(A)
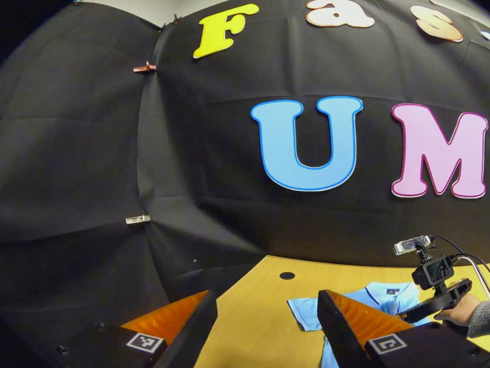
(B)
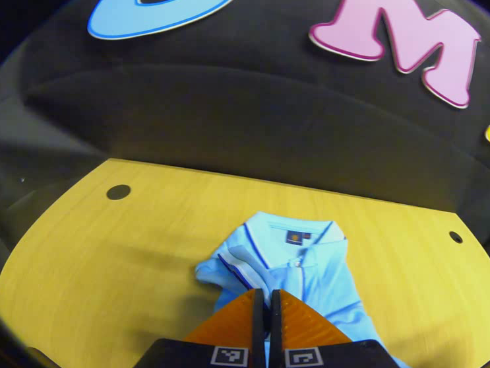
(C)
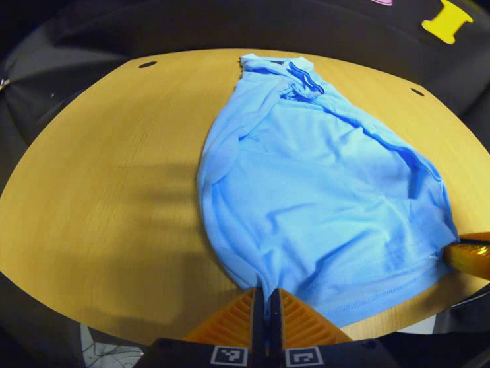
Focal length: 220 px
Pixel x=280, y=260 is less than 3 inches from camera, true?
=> No.
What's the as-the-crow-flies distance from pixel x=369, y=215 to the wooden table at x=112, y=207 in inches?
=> 9.3 inches.
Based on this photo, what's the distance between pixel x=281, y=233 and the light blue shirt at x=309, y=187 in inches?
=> 2.3 inches.
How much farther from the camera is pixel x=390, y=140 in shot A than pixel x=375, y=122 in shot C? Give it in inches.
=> 9.2 inches.
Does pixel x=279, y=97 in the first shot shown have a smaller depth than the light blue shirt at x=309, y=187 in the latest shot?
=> No.
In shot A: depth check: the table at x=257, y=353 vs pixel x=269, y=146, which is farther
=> Pixel x=269, y=146.
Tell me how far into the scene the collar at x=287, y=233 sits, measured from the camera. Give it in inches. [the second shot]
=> 13.2 inches.
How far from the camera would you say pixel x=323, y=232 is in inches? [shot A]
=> 26.0 inches.
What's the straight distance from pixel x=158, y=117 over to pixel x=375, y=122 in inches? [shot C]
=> 12.1 inches.
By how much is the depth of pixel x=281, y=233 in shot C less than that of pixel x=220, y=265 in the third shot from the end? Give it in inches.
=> 26.3 inches.
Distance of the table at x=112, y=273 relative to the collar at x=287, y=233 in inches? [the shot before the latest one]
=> 11.1 inches.
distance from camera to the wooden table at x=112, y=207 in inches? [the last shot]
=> 6.7 inches.
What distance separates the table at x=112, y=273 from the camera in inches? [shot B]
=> 8.7 inches.
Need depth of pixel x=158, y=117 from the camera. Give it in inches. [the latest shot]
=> 10.6 inches.
